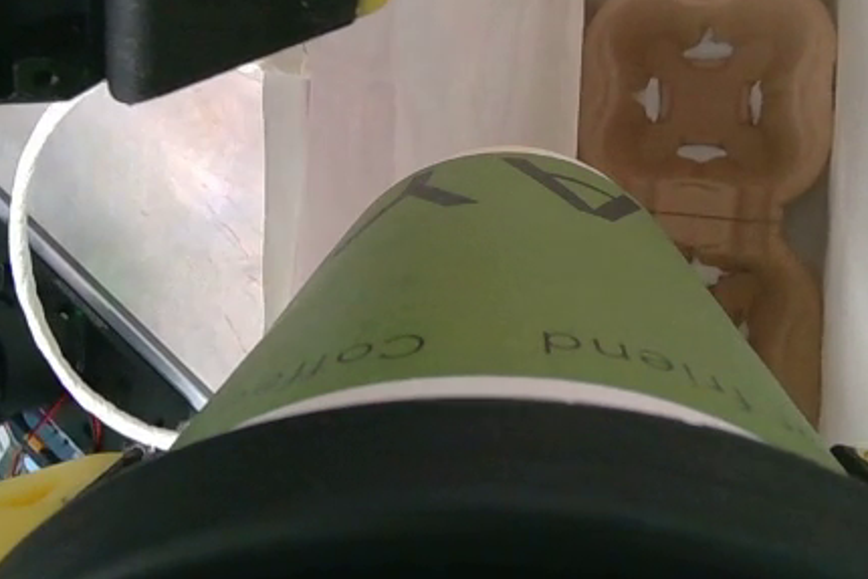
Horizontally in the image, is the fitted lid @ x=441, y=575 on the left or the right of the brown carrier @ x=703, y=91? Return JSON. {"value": "left"}
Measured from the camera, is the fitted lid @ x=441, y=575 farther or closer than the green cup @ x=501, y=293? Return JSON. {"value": "closer"}
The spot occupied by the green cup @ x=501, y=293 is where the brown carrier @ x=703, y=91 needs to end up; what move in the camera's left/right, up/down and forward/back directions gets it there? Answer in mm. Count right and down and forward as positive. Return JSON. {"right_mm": -98, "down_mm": 55, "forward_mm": -265}
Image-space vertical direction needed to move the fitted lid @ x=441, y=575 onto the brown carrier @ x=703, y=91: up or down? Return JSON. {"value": "up"}
